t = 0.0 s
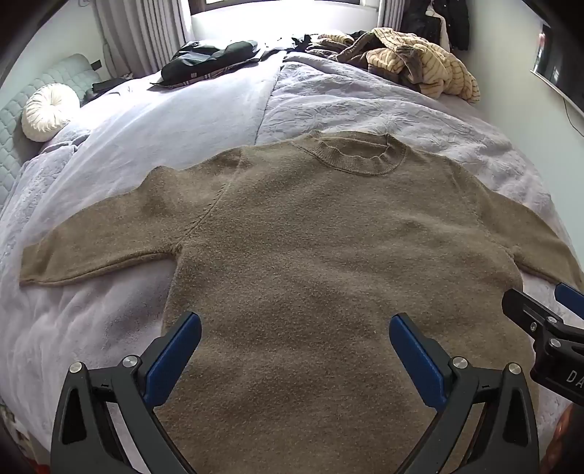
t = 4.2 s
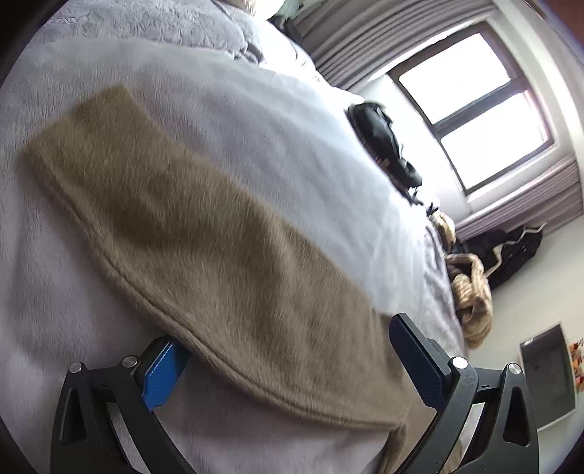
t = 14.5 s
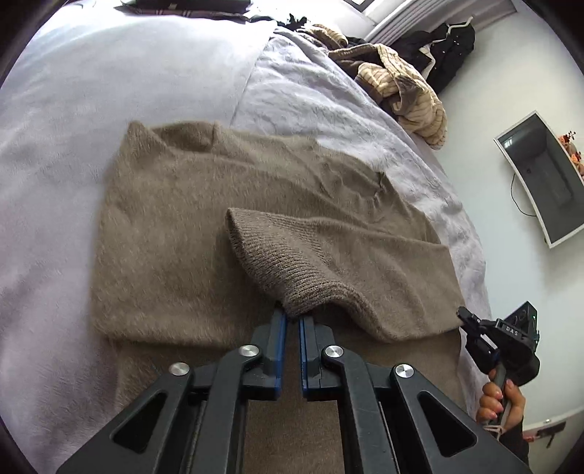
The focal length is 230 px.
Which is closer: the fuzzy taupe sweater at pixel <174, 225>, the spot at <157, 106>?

The fuzzy taupe sweater at pixel <174, 225>.

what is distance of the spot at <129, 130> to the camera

Approximately 12.1 centimetres.

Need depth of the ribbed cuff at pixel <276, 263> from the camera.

Approximately 12.0 centimetres.

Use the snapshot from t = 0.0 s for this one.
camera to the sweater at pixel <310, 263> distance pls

Approximately 21.3 centimetres.

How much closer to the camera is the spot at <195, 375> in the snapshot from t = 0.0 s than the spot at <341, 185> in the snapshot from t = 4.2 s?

12.0 centimetres.

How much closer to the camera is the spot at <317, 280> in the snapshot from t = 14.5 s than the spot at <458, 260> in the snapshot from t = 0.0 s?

9.1 centimetres.

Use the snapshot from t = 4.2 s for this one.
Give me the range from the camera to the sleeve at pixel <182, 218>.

Approximately 10.7 centimetres.

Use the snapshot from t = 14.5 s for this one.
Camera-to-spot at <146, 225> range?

Approximately 11.2 centimetres.

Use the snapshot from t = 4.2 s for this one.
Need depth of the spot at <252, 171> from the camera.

Approximately 16.6 centimetres.

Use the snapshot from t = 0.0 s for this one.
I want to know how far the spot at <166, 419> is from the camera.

Approximately 12.8 centimetres.

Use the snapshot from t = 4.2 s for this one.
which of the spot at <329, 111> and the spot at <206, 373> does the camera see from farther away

The spot at <329, 111>.

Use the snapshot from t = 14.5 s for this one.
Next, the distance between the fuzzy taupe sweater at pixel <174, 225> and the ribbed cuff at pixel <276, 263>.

Approximately 6.8 centimetres.

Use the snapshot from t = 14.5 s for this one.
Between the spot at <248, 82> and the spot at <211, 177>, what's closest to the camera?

The spot at <211, 177>.

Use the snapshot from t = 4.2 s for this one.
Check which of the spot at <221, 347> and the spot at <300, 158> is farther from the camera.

The spot at <300, 158>.

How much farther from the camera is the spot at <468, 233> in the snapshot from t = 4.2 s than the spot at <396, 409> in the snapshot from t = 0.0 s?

140.9 centimetres.

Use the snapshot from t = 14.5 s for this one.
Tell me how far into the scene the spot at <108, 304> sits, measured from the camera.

Approximately 7.9 centimetres.

